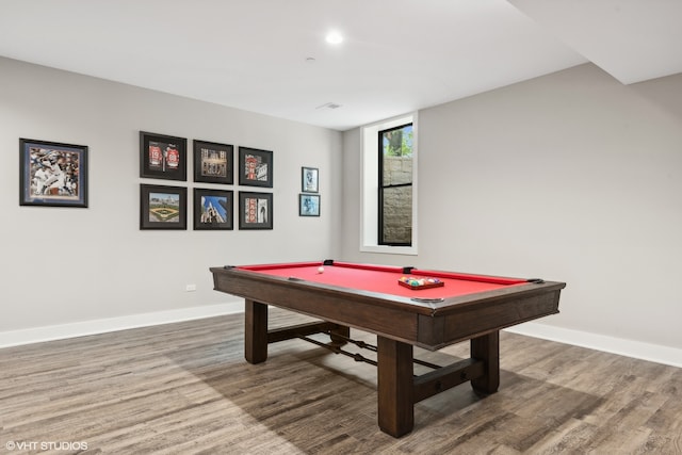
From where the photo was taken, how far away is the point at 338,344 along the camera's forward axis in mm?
3627

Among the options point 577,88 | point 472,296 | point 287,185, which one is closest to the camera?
point 472,296

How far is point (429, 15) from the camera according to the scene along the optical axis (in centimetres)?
296

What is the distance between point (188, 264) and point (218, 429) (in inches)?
121

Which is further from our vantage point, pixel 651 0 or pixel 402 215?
pixel 402 215

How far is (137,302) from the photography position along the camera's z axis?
14.9 feet

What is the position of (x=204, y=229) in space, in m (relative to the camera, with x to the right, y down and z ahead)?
(-1.70, 0.03, 5.06)

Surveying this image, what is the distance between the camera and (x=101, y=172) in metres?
4.32

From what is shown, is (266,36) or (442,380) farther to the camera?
(266,36)

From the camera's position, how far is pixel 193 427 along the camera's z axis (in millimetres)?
2201

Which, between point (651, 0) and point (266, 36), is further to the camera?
point (266, 36)

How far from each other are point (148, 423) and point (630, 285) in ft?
12.8

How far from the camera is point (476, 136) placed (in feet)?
15.6

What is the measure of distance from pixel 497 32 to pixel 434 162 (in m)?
2.11

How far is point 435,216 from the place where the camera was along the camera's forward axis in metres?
5.19

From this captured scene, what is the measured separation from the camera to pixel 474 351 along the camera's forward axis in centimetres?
273

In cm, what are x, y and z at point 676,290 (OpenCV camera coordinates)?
(278, 52, 338)

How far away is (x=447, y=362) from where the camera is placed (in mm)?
3289

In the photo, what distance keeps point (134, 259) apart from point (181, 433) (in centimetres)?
289

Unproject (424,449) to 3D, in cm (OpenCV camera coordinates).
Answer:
(41, 109, 200)

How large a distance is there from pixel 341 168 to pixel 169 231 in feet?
9.45

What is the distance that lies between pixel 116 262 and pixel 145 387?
2.10m

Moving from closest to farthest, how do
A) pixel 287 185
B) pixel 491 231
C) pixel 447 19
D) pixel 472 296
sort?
pixel 472 296
pixel 447 19
pixel 491 231
pixel 287 185
